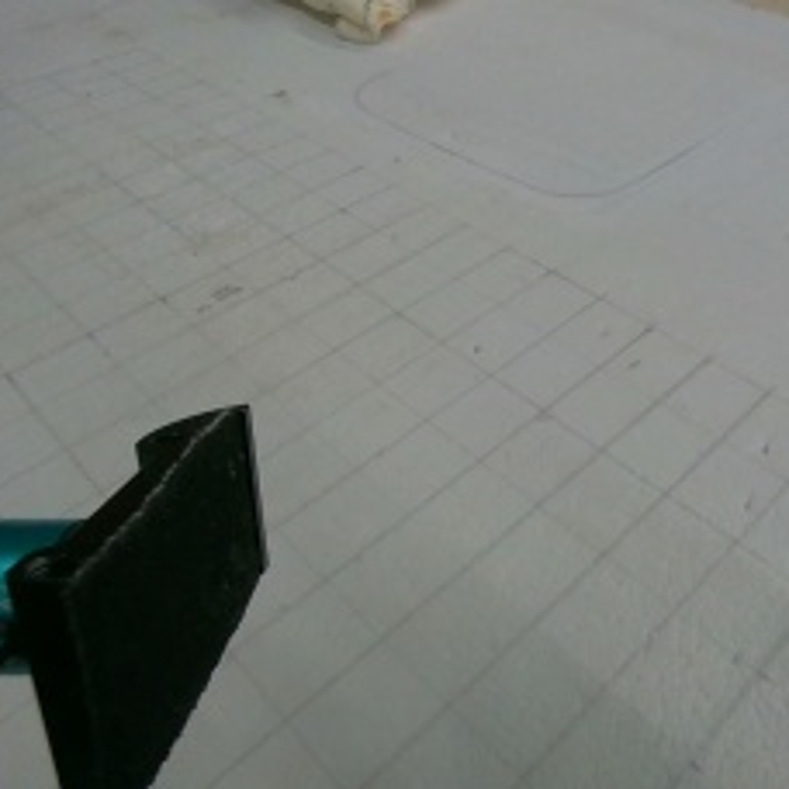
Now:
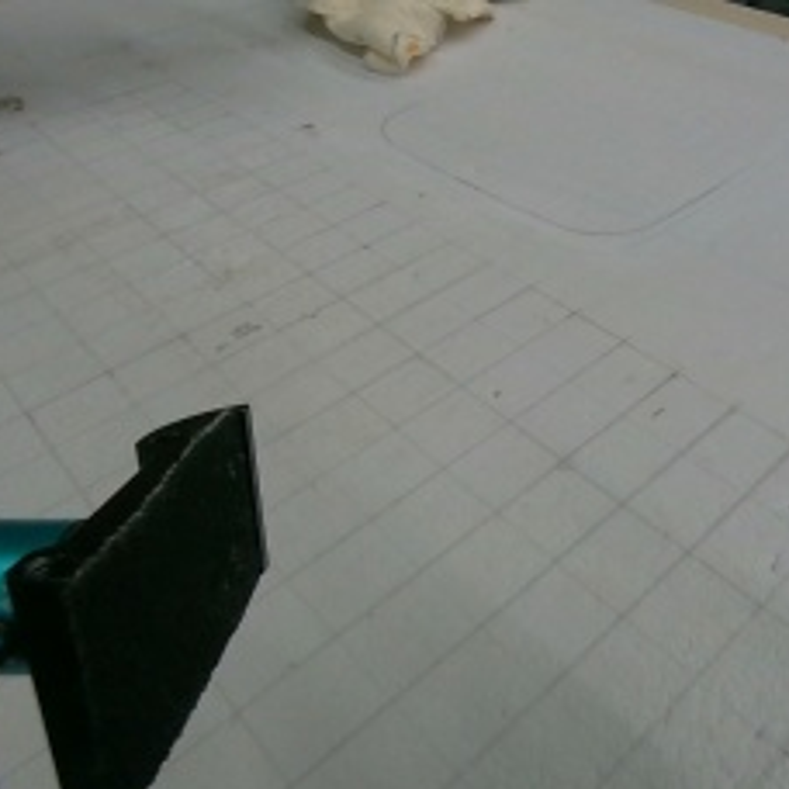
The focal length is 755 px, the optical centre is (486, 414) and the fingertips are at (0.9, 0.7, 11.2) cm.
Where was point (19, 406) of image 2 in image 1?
out of view
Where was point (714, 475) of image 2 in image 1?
[690, 422]
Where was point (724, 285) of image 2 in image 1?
[697, 243]
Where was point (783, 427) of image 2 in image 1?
[756, 375]
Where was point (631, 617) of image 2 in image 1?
[611, 555]
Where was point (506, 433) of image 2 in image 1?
[487, 386]
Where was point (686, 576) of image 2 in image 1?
[664, 516]
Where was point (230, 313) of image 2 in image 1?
[209, 276]
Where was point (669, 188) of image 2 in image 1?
[642, 151]
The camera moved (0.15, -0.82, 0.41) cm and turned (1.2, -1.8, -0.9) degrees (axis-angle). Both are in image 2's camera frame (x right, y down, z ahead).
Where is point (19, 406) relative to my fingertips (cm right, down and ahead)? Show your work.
Match in image 1: out of view, so can't triangulate
Estimated depth ≈ 21.1 cm
Right of the camera ≈ -13.2 cm
Down from the camera ≈ -0.2 cm
Offset = (right, down, depth) - fingertips = (-13.2, -0.2, 21.1) - (0.9, 0.7, 11.2) = (-14.1, -0.9, 9.9) cm
Between the fingers? no
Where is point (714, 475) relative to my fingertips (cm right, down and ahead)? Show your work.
Match in image 1: (690, 422)
Lens distortion: small
With the camera's turn undone = (690, 422) rotated by (-1.2, 1.8, 0.9) degrees = (716, 441)
Parallax in y = 441 - 475 = -34 px
Pixels from centre = 441 - 414 = 27 px
Depth = (focal length · move down - pixels from centre · move ahead) / parallax = (755 · (-0.82) - 27 · 0.41) / (-34) = (-619.1 - 11.07) / (-34) = -630.17 / (-34) = 18.5 cm
Right of the camera = (x - centre x) · depth / focal length = (714 - 486) · 18.5 / 755 = 5.6 cm
Down from the camera = (y - centre y) · depth / focal length = (475 - 414) · 18.5 / 755 = 1.5 cm
Offset = (right, down, depth) - fingertips = (5.6, 1.5, 18.5) - (0.9, 0.7, 11.2) = (4.7, 0.8, 7.3) cm
Between the fingers? no
